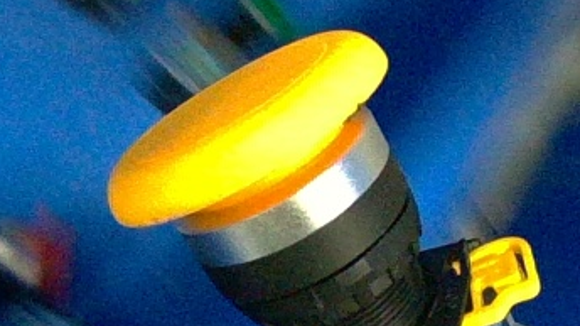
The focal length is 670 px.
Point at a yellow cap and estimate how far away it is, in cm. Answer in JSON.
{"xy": [258, 124], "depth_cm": 7.5}
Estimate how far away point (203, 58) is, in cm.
32.9
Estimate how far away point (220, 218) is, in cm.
8.0
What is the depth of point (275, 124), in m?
0.07
